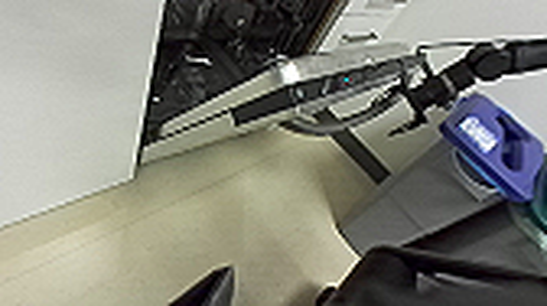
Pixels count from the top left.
So which is further, the door @ (x=327, y=83) or pixel (x=262, y=196)?

Pixel (x=262, y=196), it's more distant.

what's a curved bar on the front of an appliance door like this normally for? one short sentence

It's a handle for pulling the door open.

Please determine how far apart pixel (x=262, y=196) and pixel (x=294, y=190) are. Use cm.

About 18.3 cm apart.

Tell me the depth offset from pixel (x=27, y=291) to pixel (x=229, y=242). Use cm.

Pixel (x=229, y=242) sits 30.3 cm further back.

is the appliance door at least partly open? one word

Yes

Say how far pixel (x=109, y=164) is from the door @ (x=327, y=83). Use cm.

The distance is about 61.9 cm.

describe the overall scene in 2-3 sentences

A tilted view of what looks like a kitchen, with a partly open appliance that resembles a dishwasher between white panels. A black mechanical arm reaches in from the right near the appliance door. The floor is pale, and there are dark and grey objects in the lower right.

